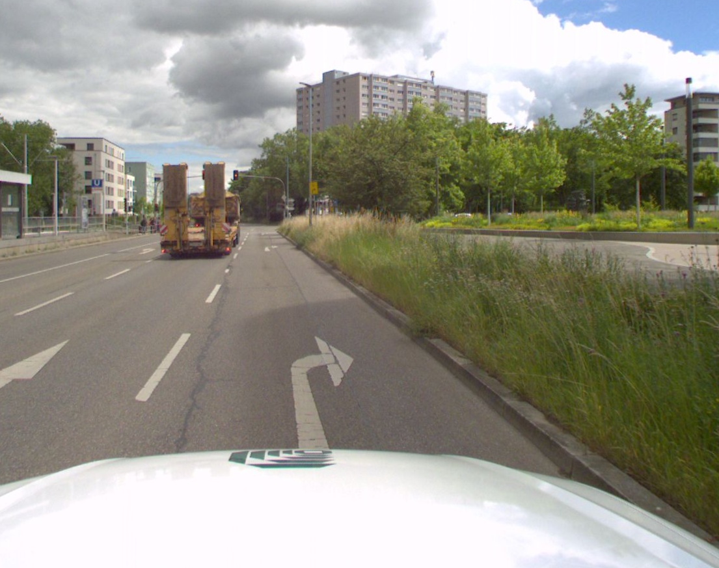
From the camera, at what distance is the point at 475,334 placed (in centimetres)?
619

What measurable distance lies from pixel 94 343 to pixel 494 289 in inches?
189

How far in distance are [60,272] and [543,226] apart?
2464cm

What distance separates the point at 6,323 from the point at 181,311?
8.62 ft

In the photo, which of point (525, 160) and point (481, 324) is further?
point (525, 160)

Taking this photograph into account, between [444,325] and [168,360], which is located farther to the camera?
[444,325]

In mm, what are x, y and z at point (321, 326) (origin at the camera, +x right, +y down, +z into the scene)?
(-585, 551, 8743)

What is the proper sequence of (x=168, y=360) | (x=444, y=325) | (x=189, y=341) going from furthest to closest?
(x=189, y=341) → (x=444, y=325) → (x=168, y=360)

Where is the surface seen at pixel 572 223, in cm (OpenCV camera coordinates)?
(1026, -307, 3290)

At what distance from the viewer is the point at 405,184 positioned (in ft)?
113

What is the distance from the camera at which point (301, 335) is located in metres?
8.09

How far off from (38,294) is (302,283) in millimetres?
5628

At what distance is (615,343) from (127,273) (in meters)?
15.1

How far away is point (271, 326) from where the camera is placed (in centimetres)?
878

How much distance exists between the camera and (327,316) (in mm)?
9504

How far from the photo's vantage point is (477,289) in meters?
7.46

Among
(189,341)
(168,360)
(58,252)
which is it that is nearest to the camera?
(168,360)

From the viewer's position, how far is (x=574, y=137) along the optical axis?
6297 centimetres

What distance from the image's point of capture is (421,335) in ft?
24.6

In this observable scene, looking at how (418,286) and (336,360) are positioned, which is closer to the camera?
(336,360)

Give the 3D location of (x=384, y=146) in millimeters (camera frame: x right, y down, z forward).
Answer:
(1100, -7143, 32846)

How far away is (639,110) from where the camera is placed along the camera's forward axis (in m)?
27.5

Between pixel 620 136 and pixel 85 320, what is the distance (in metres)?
24.5
